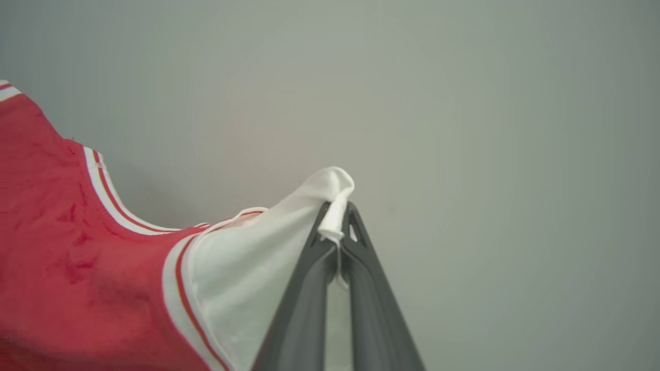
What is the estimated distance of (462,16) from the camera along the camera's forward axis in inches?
8.66

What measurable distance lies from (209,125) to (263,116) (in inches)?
3.71

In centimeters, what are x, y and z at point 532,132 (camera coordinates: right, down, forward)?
(19.3, -4.9, 23.4)

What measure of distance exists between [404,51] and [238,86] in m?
0.18

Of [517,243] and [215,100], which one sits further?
[215,100]

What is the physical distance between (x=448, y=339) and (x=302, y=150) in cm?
32.3

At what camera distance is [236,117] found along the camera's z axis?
0.31 meters

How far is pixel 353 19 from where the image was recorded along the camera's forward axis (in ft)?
0.79

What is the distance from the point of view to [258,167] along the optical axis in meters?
0.34

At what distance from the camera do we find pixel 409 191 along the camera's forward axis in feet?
0.91

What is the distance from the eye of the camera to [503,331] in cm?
30.7

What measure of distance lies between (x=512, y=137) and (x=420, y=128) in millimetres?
86

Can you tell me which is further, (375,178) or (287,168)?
(287,168)

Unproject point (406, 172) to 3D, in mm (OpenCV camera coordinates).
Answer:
(83, -12, 272)

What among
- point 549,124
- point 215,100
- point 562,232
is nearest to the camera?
point 549,124

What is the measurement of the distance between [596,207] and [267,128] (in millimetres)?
354

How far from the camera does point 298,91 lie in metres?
0.27

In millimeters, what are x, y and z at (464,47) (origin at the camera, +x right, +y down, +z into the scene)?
(123, -125, 226)

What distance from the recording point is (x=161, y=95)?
0.34 m

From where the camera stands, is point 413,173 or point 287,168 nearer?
point 413,173

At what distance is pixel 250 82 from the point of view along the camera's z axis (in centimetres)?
28.4

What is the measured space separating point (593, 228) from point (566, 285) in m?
0.07

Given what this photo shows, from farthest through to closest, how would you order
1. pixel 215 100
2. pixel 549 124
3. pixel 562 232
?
pixel 215 100
pixel 562 232
pixel 549 124
